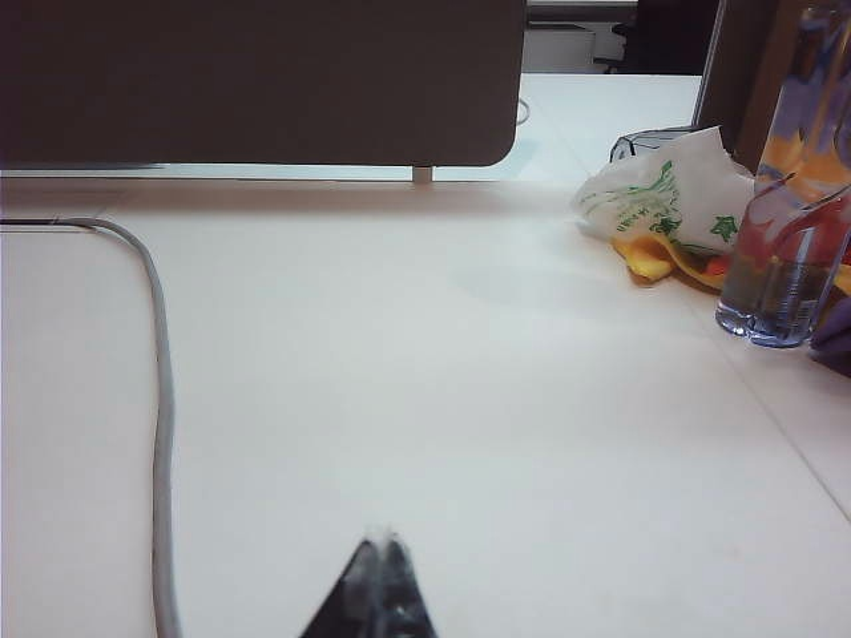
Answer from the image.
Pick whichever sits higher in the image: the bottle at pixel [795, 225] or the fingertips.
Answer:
the bottle at pixel [795, 225]
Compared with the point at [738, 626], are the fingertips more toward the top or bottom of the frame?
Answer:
top
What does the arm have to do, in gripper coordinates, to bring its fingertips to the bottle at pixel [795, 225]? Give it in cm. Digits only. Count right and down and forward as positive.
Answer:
22.7, 6.6, 29.3
